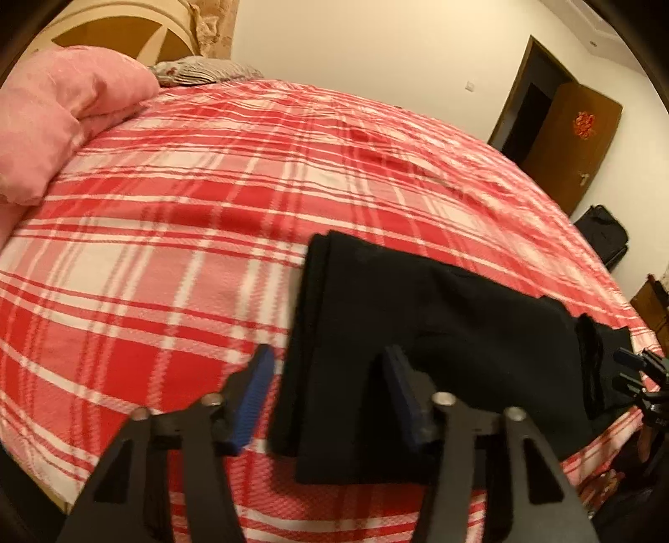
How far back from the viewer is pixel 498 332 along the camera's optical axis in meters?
0.129

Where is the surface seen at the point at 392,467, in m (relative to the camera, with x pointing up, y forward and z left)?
(-0.078, 0.086, -0.028)

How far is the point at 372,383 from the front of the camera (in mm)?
106

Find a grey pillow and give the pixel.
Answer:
(201,69)

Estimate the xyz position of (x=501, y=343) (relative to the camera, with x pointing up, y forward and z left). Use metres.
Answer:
(-0.035, 0.125, -0.105)

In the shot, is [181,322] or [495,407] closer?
[495,407]

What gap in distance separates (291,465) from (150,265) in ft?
0.462

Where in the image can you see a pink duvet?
[54, 113]

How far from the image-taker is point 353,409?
0.327 feet

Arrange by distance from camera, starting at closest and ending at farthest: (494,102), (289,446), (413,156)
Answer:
(289,446), (413,156), (494,102)

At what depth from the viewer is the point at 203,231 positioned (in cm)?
15.9

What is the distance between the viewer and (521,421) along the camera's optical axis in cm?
5.4

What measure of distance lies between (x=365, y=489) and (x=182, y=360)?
112mm

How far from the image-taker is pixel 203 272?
0.462 ft

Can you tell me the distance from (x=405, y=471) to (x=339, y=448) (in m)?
0.032

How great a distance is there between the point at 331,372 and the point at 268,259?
82 mm

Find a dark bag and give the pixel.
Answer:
[602, 234]

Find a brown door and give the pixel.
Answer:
(573, 134)

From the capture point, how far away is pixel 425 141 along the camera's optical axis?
560 millimetres

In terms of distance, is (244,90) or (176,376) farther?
(244,90)

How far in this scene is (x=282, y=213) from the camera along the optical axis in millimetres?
190
